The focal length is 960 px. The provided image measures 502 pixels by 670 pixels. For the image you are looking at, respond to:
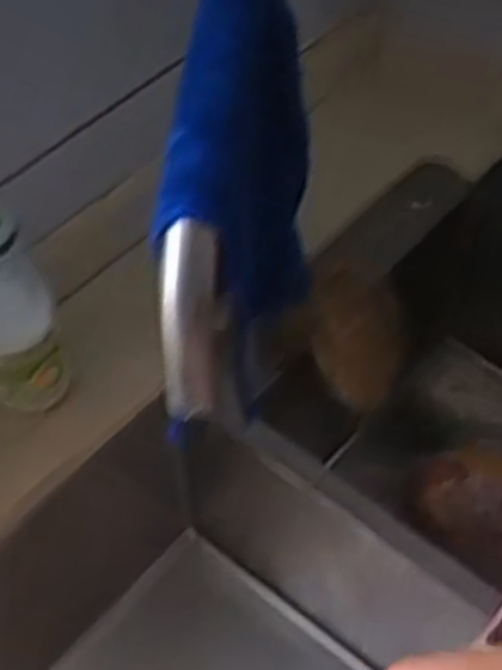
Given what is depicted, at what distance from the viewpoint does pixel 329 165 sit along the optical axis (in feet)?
3.258

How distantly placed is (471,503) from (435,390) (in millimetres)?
211

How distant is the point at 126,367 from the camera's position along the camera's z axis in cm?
69.7

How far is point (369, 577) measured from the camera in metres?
0.674

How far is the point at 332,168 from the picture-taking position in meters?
0.996

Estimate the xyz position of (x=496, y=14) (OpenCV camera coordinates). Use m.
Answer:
(0.215, -0.274, 0.858)

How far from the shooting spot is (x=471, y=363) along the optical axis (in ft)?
3.203

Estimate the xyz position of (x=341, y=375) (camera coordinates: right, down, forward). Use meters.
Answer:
(0.068, 0.032, 0.718)

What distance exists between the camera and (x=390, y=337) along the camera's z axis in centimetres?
71.8

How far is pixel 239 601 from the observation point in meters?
0.875

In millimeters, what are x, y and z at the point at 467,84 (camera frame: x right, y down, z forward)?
(195, -220, 875)

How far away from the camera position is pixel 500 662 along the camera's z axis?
368 mm

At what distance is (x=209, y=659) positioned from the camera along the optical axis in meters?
0.875
